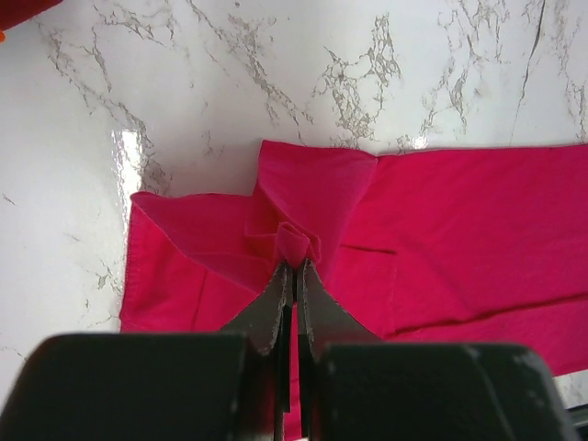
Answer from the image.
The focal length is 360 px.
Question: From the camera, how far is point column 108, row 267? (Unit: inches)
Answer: Somewhere near 10.8 in.

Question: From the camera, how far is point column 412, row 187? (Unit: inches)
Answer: Somewhere near 12.8 in.

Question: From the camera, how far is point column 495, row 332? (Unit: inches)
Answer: Somewhere near 16.7 in.

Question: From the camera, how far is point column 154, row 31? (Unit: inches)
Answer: Somewhere near 9.2 in.

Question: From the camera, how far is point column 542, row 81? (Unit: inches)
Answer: Somewhere near 13.1 in.

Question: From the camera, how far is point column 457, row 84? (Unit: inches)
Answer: Somewhere near 12.2 in.

